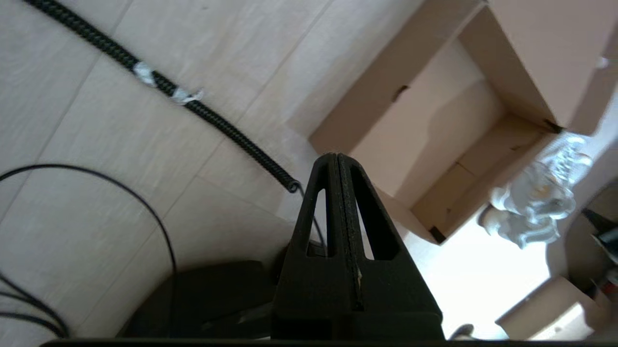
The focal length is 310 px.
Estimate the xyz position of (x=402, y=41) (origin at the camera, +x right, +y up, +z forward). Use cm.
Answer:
(15.0, 21.4, 49.1)

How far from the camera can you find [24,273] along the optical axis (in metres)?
0.577

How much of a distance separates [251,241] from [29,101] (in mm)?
427

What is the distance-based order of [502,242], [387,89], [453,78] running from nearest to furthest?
[387,89], [453,78], [502,242]

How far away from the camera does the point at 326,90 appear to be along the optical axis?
53.7cm

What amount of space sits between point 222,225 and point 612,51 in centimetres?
80.5

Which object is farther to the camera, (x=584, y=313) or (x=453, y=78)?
(x=584, y=313)

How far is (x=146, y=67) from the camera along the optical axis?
432mm

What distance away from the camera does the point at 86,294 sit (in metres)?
0.634

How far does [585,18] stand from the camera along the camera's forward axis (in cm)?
52.2

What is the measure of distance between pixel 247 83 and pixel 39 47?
0.880 ft

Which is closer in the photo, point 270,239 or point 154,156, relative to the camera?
point 154,156

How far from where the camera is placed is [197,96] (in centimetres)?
47.3

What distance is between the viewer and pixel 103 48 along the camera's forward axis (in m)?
0.408

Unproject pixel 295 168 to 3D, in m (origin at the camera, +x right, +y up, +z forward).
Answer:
(-0.021, 0.018, 0.604)

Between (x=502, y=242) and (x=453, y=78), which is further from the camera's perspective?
(x=502, y=242)

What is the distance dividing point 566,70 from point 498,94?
0.117 m

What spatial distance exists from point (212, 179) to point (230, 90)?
0.543ft

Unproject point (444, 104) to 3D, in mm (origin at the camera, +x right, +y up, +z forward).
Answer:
(269, 144, 613)

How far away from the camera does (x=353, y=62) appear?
52.3 cm

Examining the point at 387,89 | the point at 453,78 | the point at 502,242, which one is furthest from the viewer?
the point at 502,242

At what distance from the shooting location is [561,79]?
0.530 meters

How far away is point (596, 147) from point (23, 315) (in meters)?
1.397
